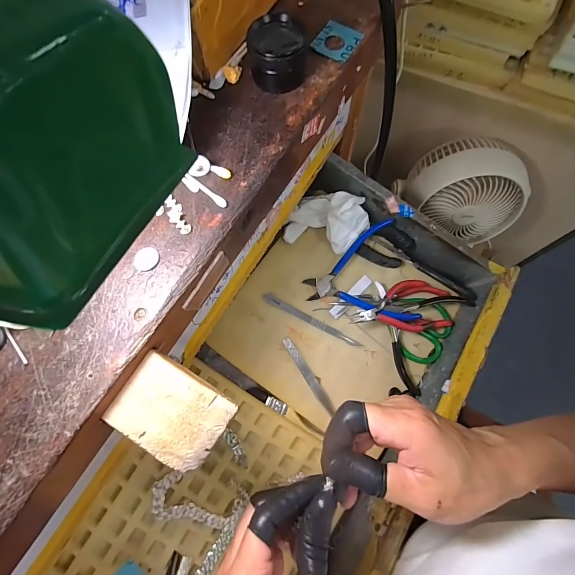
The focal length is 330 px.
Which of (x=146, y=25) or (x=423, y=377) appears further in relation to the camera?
(x=423, y=377)

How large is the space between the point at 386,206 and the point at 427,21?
0.326m

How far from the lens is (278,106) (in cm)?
23.8

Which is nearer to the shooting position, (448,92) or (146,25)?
(146,25)

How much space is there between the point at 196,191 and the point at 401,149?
0.601m

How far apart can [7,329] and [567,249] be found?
5.361 feet

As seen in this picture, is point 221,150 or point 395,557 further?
point 395,557

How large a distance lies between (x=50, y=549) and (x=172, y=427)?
181mm

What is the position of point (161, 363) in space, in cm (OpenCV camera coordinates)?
(-7.5, 4.5, 19.8)

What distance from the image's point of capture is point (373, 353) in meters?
0.432

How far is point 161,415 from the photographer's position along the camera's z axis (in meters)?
0.189

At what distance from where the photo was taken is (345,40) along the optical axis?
10.11 inches

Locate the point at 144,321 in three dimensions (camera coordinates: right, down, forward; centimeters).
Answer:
(-8.3, 2.0, 19.2)

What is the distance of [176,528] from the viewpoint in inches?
14.77

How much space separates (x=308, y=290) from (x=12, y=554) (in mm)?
335

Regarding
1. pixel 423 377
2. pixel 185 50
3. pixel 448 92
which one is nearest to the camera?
pixel 185 50

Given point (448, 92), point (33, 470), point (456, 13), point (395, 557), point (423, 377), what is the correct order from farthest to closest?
point (448, 92) → point (456, 13) → point (423, 377) → point (395, 557) → point (33, 470)

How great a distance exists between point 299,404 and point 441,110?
57.0 cm

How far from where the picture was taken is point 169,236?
20.8 cm

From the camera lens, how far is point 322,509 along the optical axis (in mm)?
224

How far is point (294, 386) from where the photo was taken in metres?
0.405

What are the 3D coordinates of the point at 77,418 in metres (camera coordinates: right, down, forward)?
(-0.110, 0.069, 0.175)

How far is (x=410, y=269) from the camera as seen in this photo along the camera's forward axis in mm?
459
